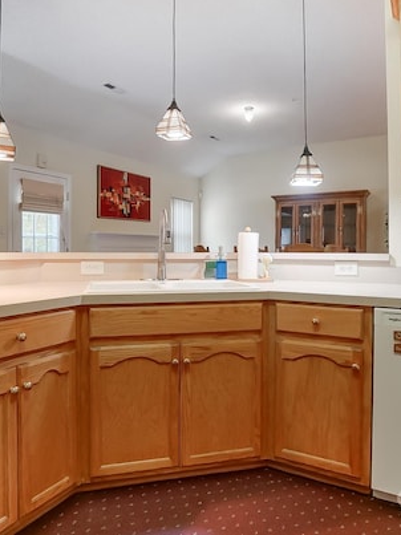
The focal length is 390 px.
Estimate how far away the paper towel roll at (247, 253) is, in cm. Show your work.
Endpoints: (247, 227), (247, 280)
Physical size ≈ 28.9 cm
Apparent size = 280 − 227 = 53 px
Depth = focal length × physical size / apparent size = 390 × 28.9 / 53 = 212.7 cm
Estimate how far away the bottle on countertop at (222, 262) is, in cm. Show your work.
Endpoints: (221, 245), (221, 279)
Physical size ≈ 19.0 cm
Apparent size = 279 − 245 = 34 px
Depth = focal length × physical size / apparent size = 390 × 19.0 / 34 = 217.9 cm
